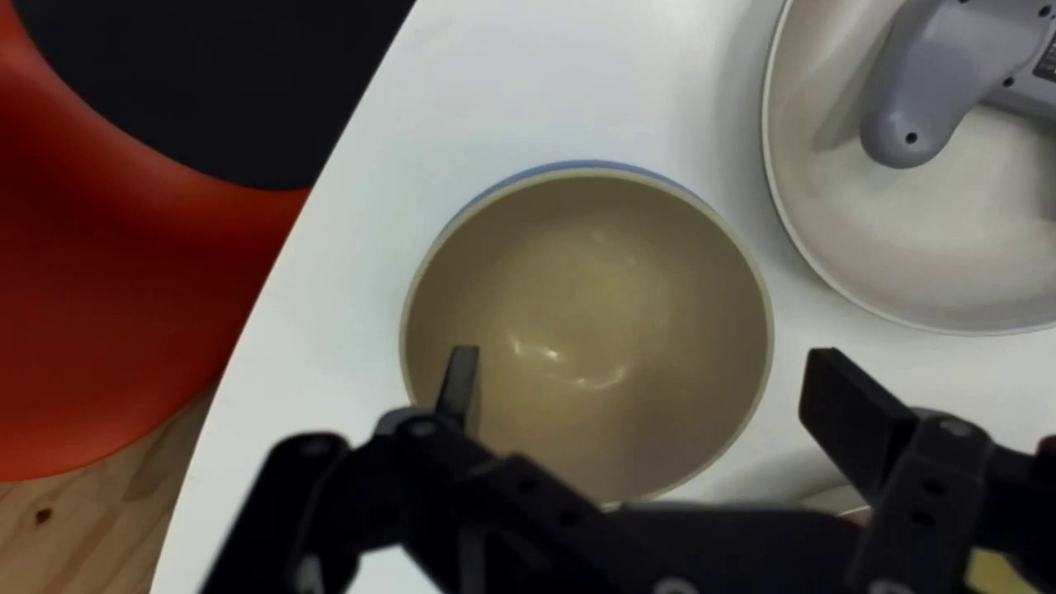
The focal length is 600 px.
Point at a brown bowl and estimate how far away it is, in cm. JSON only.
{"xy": [594, 281], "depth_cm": 30.2}
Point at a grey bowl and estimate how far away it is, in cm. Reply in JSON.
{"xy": [579, 172], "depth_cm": 22.2}
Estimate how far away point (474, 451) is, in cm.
10.6
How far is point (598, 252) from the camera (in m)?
0.295
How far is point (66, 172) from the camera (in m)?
0.626
